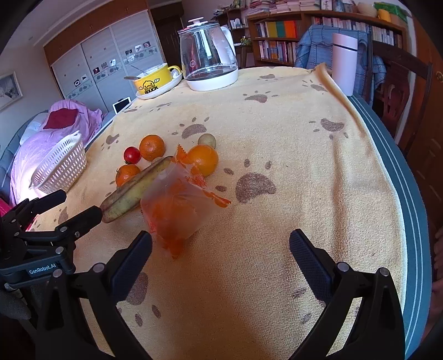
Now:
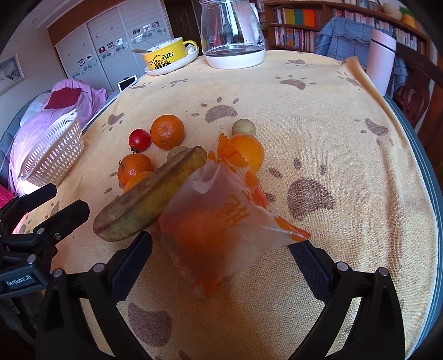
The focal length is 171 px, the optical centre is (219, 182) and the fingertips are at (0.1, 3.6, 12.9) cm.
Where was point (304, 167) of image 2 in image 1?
[252, 165]
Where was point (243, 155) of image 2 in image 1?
[199, 158]
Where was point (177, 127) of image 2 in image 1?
[158, 144]
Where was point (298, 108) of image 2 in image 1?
[257, 119]
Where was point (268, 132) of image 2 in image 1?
[228, 141]
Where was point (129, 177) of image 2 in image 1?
[123, 180]
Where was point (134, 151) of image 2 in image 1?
[128, 163]
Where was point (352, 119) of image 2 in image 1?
[307, 121]
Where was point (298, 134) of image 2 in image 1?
[251, 141]
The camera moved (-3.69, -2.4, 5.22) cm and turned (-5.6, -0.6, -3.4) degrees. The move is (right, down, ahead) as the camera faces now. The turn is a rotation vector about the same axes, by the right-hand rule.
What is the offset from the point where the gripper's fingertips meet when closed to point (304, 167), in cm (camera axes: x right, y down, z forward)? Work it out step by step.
Same point in image 1: (252, 165)
Lens distortion: too large to triangulate
Estimated depth ~ 14.7 cm
Right of the camera ~ 8.0 cm
Down from the camera ~ -1.4 cm
From the fingertips = (right, down, depth) - fingertips = (8.0, -1.4, 14.7) - (0.1, 3.6, 12.9) = (7.9, -5.0, 1.8) cm
Between the fingers? no
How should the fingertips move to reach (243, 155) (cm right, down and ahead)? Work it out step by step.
Same point in image 1: (199, 158)
Lens distortion: small
Corrected for the turn = (199, 158) rotated by (5.6, 0.6, 3.4) degrees = (202, 140)
Shift in x = 202 - 243 = -41 px
Pixels from centre = 202 - 219 = -17 px
Depth = (focal length * move right - pixels from centre * move ahead) / shift = (171 * (-3.69) - (-17) * 5.22) / (-41) = (-630.99 - (-88.74)) / (-41) = -542.25 / (-41) = 13.2 cm
Right of the camera = (x - centre x) * depth / focal length = (243 - 219) * 13.2 / 171 = 1.9 cm
Down from the camera = (y - centre y) * depth / focal length = (155 - 182) * 13.2 / 171 = -2.1 cm
From the fingertips = (right, down, depth) - fingertips = (1.9, -2.1, 13.2) - (0.1, 3.6, 12.9) = (1.8, -5.7, 0.3) cm
Between the fingers? no
